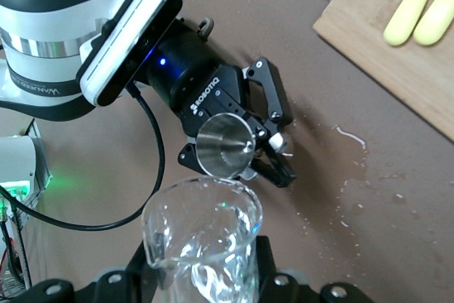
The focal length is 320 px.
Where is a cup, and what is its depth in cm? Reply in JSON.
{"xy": [200, 222], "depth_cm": 15.5}
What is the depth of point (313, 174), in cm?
35.4
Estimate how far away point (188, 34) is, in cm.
29.0
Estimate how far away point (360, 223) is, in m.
0.321
